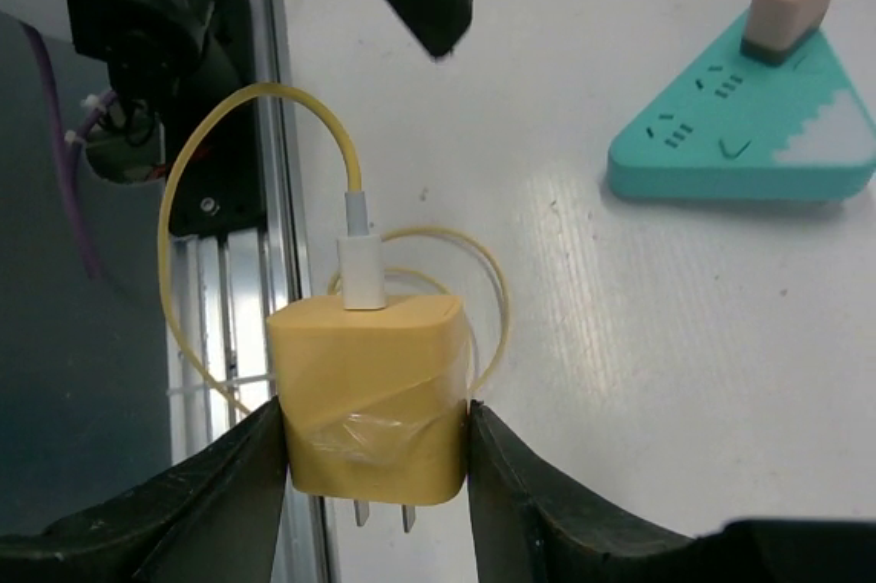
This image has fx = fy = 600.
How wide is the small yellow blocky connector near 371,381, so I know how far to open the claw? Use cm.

4.1 centimeters

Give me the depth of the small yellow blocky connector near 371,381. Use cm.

12.5 centimeters

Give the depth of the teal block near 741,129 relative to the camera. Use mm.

332 millimeters

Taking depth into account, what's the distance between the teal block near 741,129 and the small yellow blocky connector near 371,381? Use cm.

31.3 centimeters

